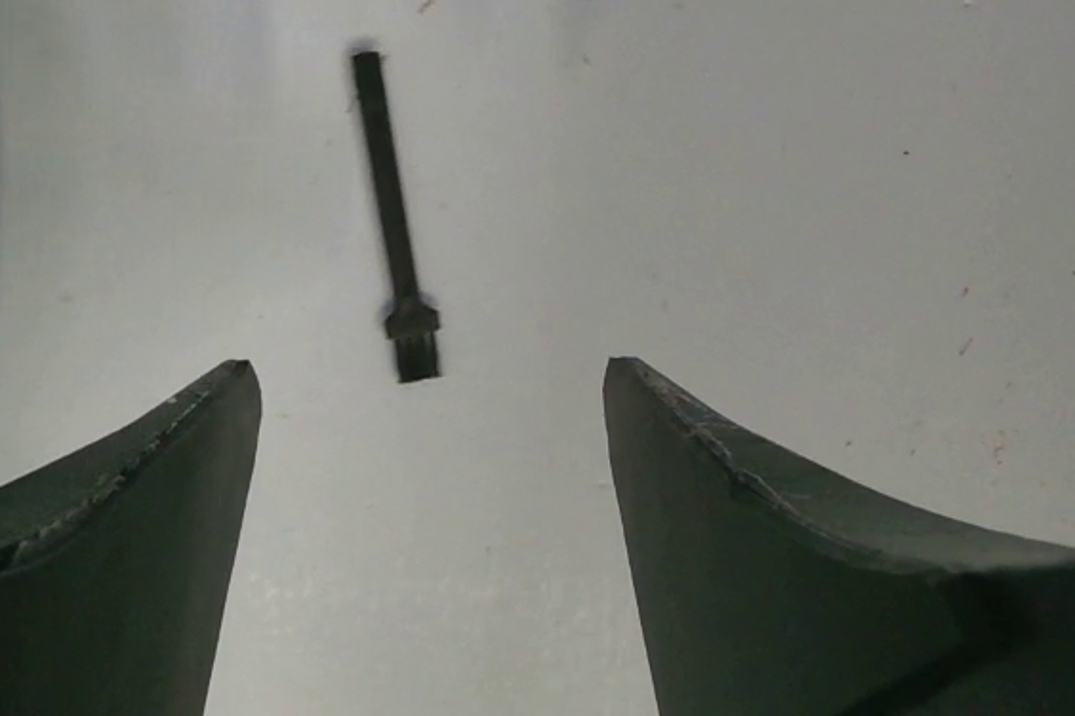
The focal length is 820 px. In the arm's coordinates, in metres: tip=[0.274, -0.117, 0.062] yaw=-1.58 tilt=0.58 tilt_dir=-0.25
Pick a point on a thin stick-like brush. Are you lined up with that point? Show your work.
Thin stick-like brush: pixel (410, 322)
Where the gripper would land: (397, 288)
Error right in the image ≈ 0.003 m
Error up in the image ≈ -0.009 m
Image right, in the arm's axes = (cos(yaw), sin(yaw)) = (cos(-1.58), sin(-1.58)) = (-0.009, -1.000)
Image up, in the arm's axes = (-sin(yaw), cos(yaw)) = (1.000, -0.009)
Move = error right × image right + error up × image up = 0.003 × (-0.009, -1.000) + (-0.009) × (1.000, -0.009) = (-0.009, -0.003) m
New position = tip + move = (0.274, -0.117) + (-0.009, -0.003) = (0.265, -0.120) m
Distance to move = √((-0.009)² + (-0.003)²) = 0.009 m
Lined up (within 0.02 m)? 0.009 < 0.02, so yes
